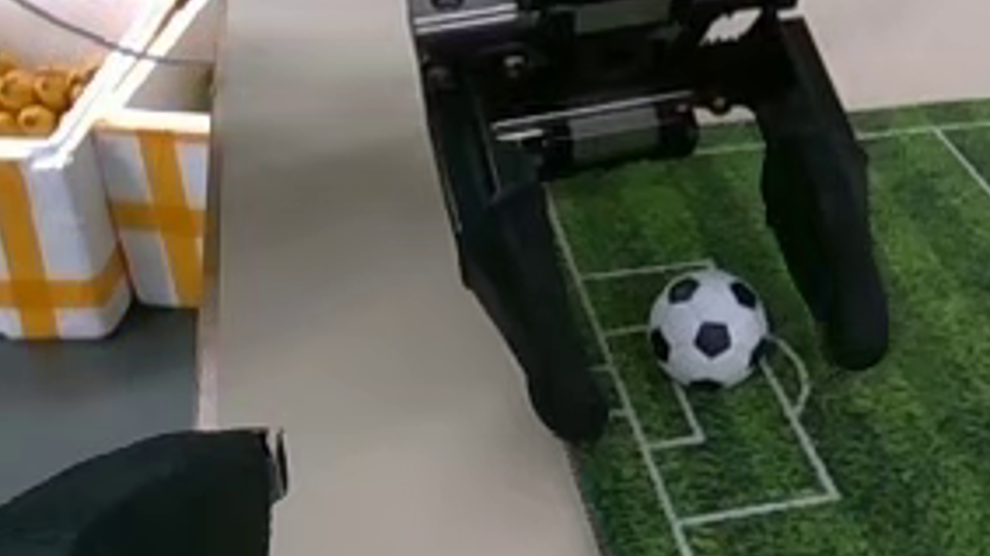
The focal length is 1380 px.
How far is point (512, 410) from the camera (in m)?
0.267
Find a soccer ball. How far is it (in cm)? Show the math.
Position in the image: (708, 323)
Edge pixels: (666, 288), (750, 372)
Size in the image = √((750 - 666)² + (372 - 288)²) = 119 px
Real size ≈ 2.3 cm
Depth = focal length · real size / size in the image = 1380 · 2.3 / 119 = 26.7 cm
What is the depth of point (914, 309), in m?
0.299
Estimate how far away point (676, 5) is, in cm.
25.9
